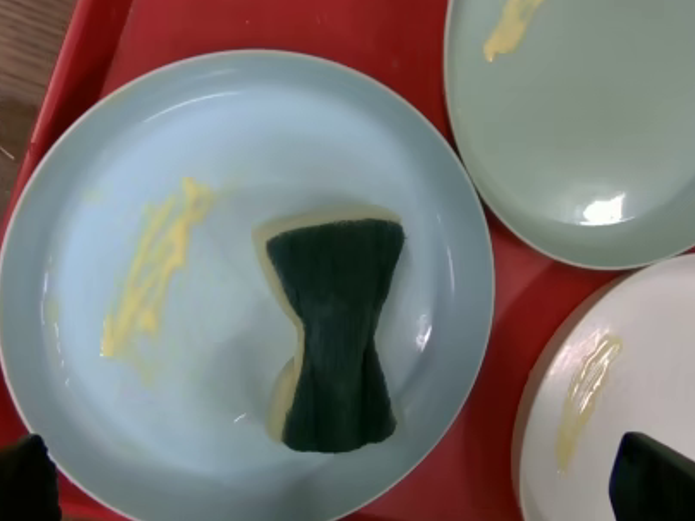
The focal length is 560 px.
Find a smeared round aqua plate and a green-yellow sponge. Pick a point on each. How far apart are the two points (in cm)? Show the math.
Smeared round aqua plate: at (128, 406), depth ≈ 21.6 cm
Green-yellow sponge: at (334, 356), depth ≈ 20.3 cm
Difference in the image plane ≈ 8.3 cm
Depth difference = 21.6 - 20.3 = 1.3 cm
Total distance = √(difference in the image plane² + depth difference²) = √(8.3² + 1.3²) = 8.4 cm
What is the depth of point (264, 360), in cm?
22.9
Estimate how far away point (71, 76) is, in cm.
18.3
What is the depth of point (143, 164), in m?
0.202
